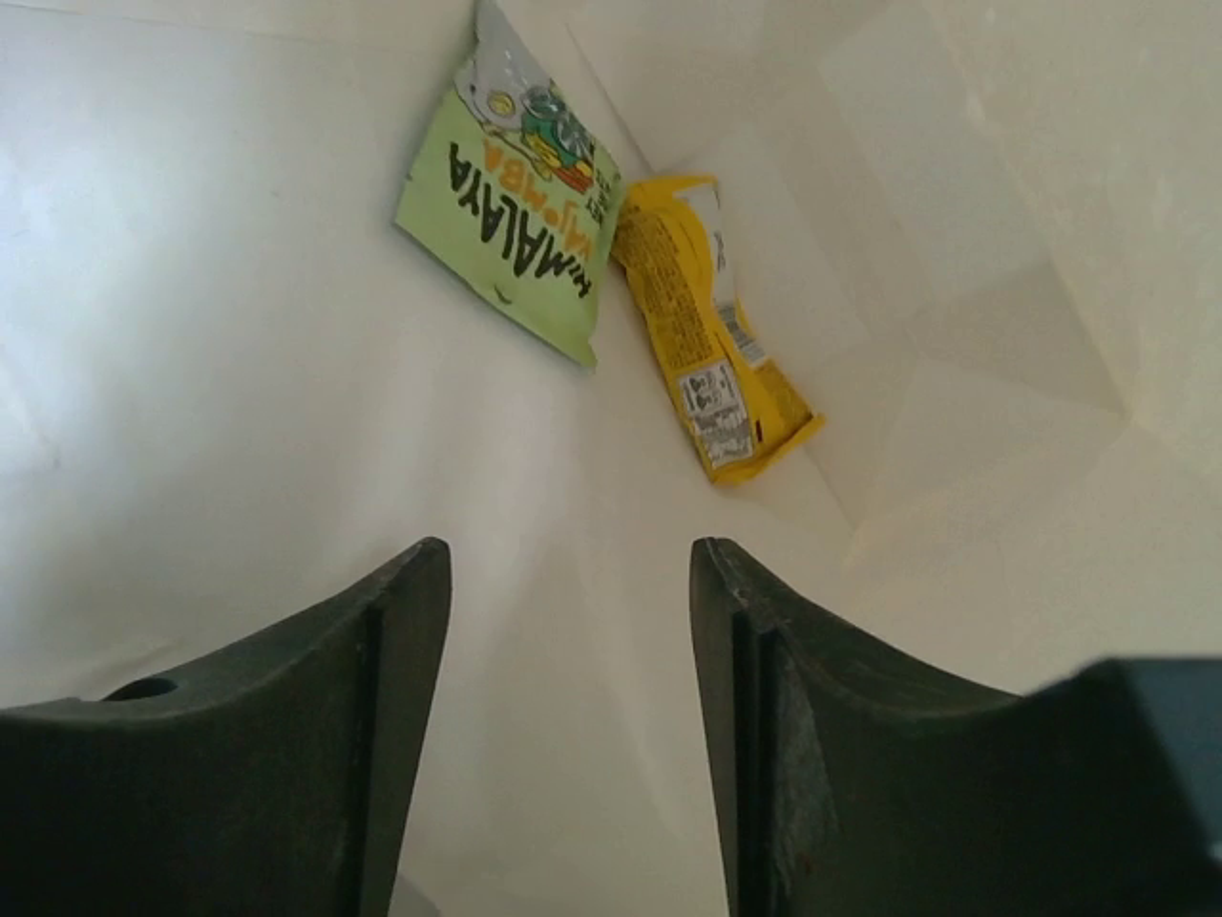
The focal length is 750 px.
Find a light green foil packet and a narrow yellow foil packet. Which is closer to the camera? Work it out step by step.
Light green foil packet: pixel (512, 218), depth ≈ 24.5 cm
Narrow yellow foil packet: pixel (711, 344), depth ≈ 28.8 cm
Depths: 24.5 < 28.8
Closer to the camera: light green foil packet
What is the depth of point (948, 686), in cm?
7.2
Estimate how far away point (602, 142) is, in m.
0.302
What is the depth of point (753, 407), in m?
0.303
